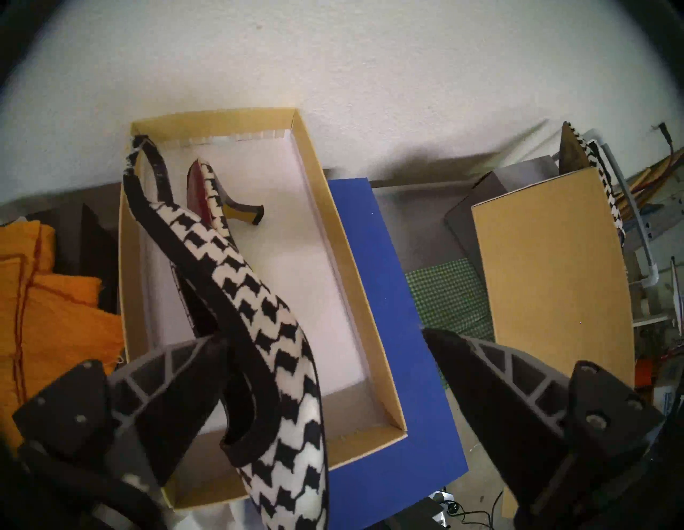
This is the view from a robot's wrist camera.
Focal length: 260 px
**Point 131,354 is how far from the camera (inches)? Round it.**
roughly 5 in

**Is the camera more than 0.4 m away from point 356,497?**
no

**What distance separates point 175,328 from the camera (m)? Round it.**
roughly 0.17 m

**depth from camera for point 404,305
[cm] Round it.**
roughly 23 cm

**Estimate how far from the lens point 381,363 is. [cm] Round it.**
roughly 17 cm

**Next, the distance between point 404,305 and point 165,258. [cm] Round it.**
roughly 20 cm

